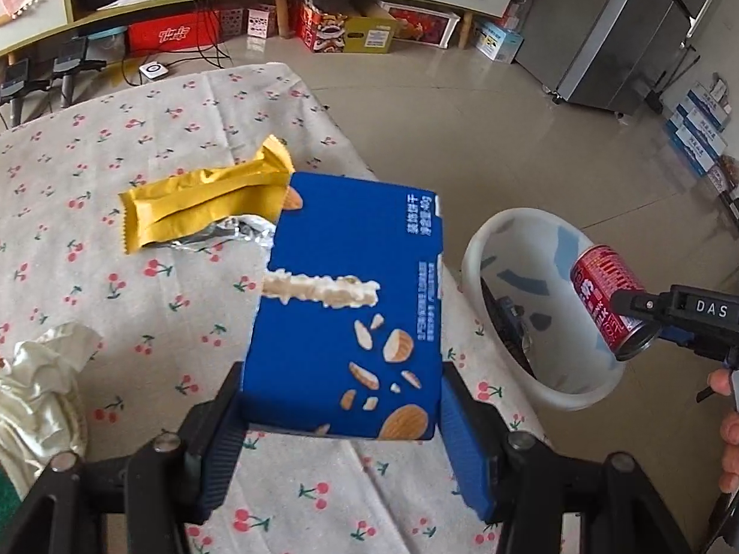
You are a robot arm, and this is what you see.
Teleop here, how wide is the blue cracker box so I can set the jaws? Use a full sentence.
The breadth of the blue cracker box is about 56 millimeters.
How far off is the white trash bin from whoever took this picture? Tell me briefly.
The depth of the white trash bin is 285 millimeters.
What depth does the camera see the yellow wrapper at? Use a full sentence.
The estimated depth of the yellow wrapper from the camera is 209 millimeters.
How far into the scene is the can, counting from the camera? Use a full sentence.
From where the picture was taken, the can is about 219 millimeters away.
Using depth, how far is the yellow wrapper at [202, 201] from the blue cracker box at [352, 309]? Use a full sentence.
The blue cracker box lies at a distance from the yellow wrapper of about 143 millimeters.
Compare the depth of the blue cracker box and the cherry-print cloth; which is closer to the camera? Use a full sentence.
Checking the blue cracker box against the cherry-print cloth, the one with less depth is the blue cracker box.
